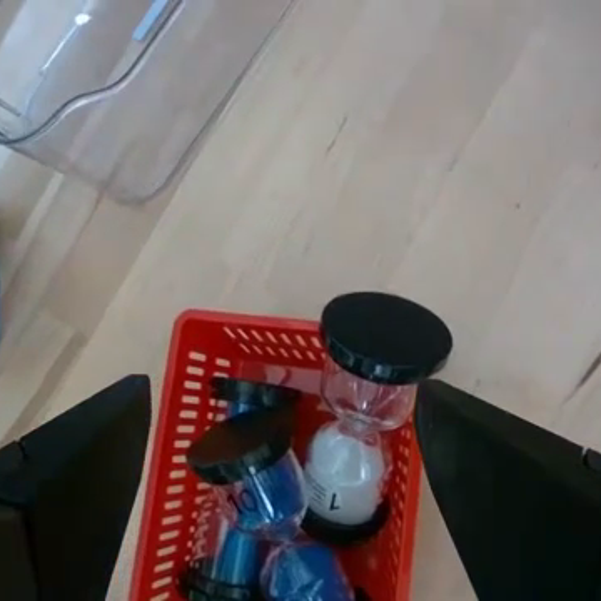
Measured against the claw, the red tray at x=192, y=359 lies left.
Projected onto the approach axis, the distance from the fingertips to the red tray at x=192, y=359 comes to 13.6 centimeters.
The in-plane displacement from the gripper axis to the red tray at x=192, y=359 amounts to 2.8 centimeters left and 5.6 centimeters down.
